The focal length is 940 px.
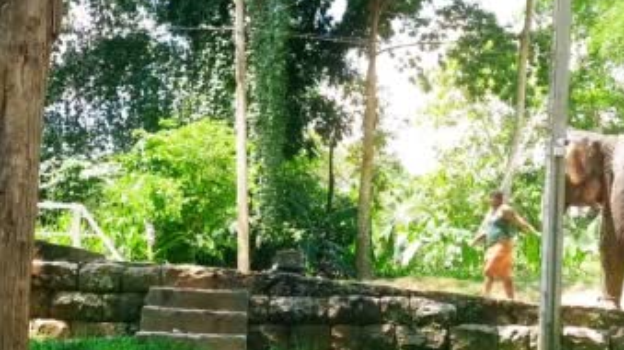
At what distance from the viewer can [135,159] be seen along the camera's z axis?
56.7 feet

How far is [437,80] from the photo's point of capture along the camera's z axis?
2729 centimetres

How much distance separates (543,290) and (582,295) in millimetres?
6496

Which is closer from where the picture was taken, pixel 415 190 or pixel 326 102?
pixel 326 102

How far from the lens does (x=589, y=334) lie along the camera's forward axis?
11501 mm

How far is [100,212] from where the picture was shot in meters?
16.9

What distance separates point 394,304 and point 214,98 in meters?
10.6

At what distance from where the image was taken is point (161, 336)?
10100mm

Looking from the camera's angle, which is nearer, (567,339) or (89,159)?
(567,339)

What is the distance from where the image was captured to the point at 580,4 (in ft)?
95.5

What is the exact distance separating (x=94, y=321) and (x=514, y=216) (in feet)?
19.6

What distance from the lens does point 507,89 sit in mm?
23110

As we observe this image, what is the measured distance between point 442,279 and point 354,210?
14.0ft

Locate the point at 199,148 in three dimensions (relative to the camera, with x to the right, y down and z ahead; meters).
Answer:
(-2.06, -0.49, 17.25)

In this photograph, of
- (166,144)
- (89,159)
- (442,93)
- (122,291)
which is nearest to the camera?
(122,291)

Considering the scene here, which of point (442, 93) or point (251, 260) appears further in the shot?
point (442, 93)

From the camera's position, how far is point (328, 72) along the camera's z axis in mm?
22002

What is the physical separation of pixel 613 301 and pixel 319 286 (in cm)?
383

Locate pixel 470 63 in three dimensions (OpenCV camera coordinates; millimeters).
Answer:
(3794, -2664, 22513)

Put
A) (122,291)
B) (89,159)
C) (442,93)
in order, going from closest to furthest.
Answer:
1. (122,291)
2. (89,159)
3. (442,93)

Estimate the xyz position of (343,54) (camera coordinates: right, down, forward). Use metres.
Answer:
(0.73, -2.81, 21.94)

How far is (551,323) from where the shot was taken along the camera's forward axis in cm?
1034

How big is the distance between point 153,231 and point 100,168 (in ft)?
13.8
